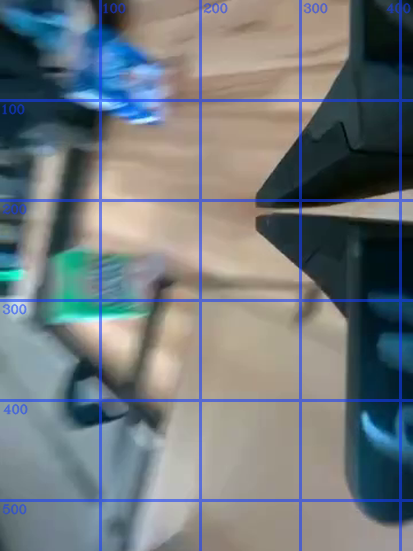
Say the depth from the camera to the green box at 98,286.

From the look of it, the green box at 98,286 is 40.8 centimeters from the camera.

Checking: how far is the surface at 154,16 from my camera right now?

From the viewpoint of this photo, the surface at 154,16 is 51.5 centimeters away.

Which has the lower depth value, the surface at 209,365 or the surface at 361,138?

For the surface at 209,365 versus the surface at 361,138, closer to the camera is the surface at 361,138.

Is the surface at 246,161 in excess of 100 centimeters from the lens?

No

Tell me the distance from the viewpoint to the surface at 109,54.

Measured from the camera, the surface at 109,54 is 40.6 centimeters away.

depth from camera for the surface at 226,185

The surface at 226,185 has a depth from the camera of 40.6 centimeters.

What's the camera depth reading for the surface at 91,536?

In this image, the depth of the surface at 91,536 is roughly 193.0 centimeters.

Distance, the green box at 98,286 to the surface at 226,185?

The estimated distance from the surface at 226,185 to the green box at 98,286 is 17.9 centimeters.

